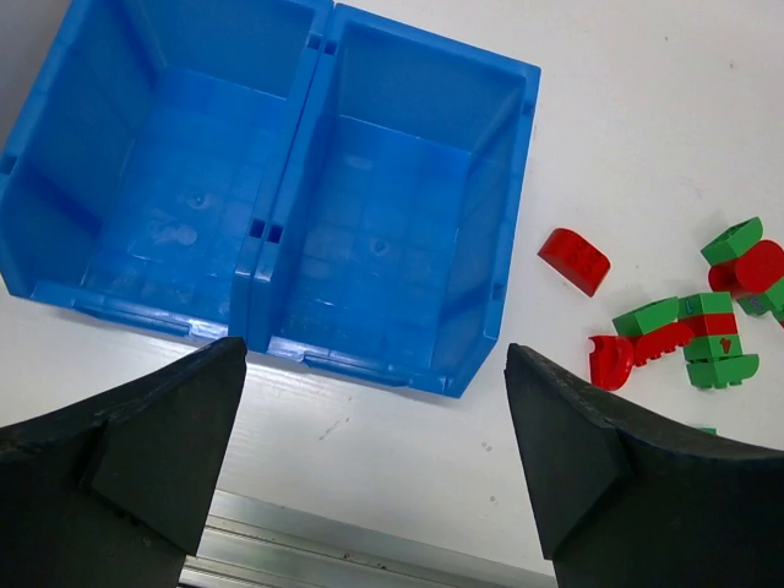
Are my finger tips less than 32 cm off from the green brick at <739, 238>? No
